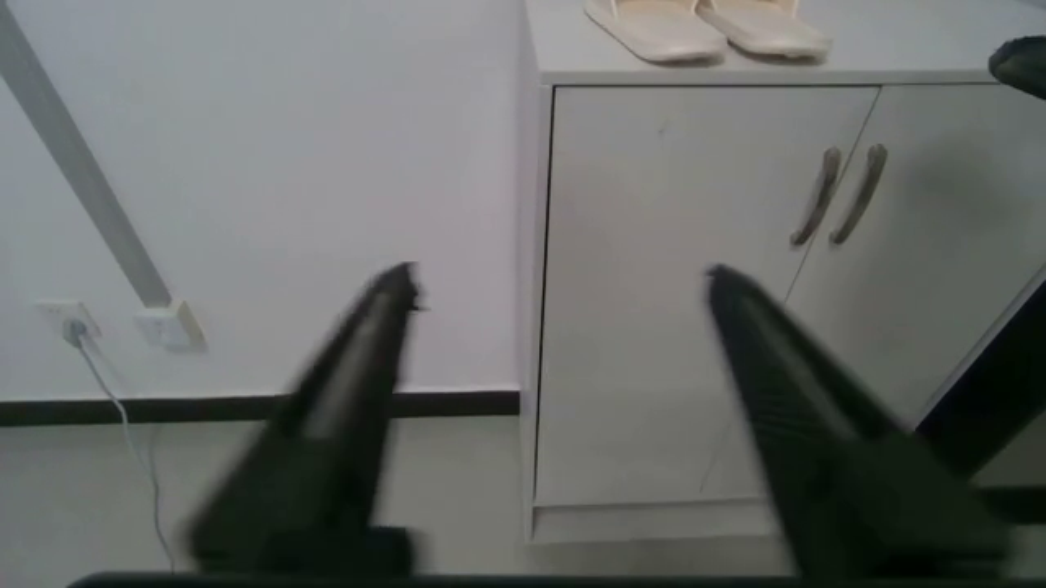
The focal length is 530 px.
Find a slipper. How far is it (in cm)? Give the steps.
Position in the image: (749, 33)
Edges: (709, 24), (817, 29)
Size in the image = √((817 - 709)² + (29 - 24)²) = 108 px
Physical size ≈ 7.2 cm
Distance from the camera = focal length · physical size / size in the image = 530 · 7.2 / 108 = 35.3 cm
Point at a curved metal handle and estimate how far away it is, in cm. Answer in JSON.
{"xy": [876, 152], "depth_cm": 37.9}
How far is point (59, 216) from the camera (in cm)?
63.2
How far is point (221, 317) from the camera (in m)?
0.746
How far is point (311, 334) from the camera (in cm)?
77.6
